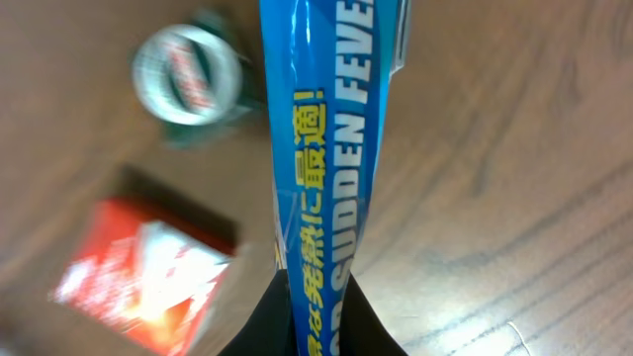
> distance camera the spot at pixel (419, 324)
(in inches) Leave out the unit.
8.1
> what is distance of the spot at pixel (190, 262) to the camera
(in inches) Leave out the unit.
7.5
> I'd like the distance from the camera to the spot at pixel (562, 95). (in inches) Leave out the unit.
7.5
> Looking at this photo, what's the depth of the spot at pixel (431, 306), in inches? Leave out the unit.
8.0
